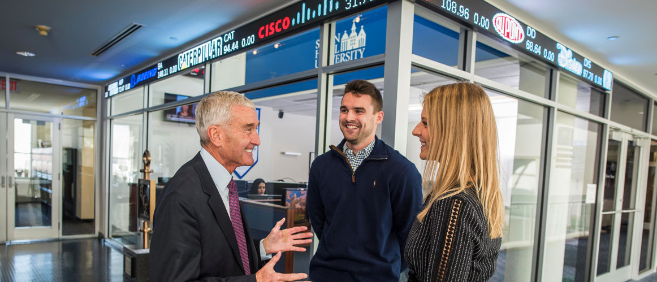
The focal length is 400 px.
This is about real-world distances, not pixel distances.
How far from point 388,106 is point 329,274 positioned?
103 centimetres

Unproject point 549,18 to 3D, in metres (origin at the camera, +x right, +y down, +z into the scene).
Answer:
(1.82, -1.01, 3.39)

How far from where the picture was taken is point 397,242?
2.15m

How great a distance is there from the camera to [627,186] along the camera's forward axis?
615cm

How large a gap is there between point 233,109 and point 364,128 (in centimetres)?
89

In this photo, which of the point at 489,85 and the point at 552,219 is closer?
the point at 489,85

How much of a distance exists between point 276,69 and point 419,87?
134 cm

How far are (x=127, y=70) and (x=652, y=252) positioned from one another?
8.99 meters

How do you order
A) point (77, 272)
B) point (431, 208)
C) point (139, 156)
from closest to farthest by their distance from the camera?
point (431, 208) → point (77, 272) → point (139, 156)

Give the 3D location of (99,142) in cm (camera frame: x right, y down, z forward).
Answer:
(-434, 3, 752)

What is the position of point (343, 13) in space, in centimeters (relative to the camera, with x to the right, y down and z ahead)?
(10, -87, 278)

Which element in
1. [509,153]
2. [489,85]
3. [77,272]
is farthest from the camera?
[77,272]

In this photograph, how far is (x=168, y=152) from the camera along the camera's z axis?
5570mm

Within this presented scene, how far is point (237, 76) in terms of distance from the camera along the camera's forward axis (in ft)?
12.9

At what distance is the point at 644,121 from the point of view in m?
6.21

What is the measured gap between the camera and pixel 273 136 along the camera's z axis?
11.8ft

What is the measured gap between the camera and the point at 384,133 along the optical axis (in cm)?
249

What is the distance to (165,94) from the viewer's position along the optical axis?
17.5ft

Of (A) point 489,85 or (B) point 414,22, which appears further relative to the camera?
(A) point 489,85

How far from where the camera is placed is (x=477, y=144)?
4.24ft

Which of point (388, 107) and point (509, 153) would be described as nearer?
point (388, 107)

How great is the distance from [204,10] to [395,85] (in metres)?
2.08

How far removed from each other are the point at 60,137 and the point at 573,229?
26.8 ft
